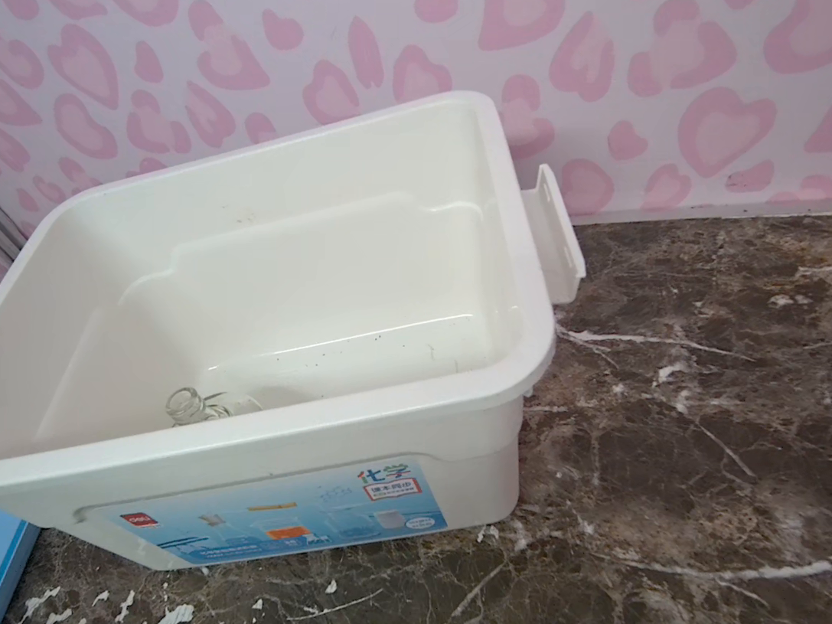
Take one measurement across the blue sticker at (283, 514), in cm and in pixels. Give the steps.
Physical span ≈ 17.9 cm
Opposite edges: (139, 536), (431, 493)
Span in pixels = √((431 - 139)² + (536 - 493)²) = 295 px
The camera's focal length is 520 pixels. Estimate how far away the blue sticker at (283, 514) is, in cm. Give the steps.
Distance = focal length × physical span / span in pixels = 520 × 17.9 / 295 = 31.6 cm
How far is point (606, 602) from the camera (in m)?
0.302
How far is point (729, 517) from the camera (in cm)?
31.3
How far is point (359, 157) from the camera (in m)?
0.358
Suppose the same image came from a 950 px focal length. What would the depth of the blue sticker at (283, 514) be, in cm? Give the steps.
Distance = focal length × physical span / span in pixels = 950 × 17.9 / 295 = 57.6 cm
